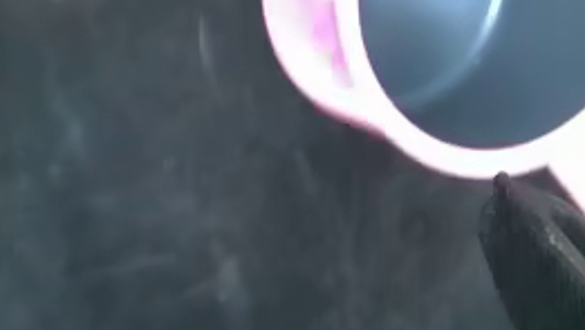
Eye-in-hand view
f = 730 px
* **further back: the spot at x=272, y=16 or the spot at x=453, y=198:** the spot at x=453, y=198
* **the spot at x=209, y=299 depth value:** 21.1 cm
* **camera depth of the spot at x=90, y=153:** 18.8 cm
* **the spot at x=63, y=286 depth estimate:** 19.1 cm
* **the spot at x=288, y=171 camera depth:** 21.4 cm
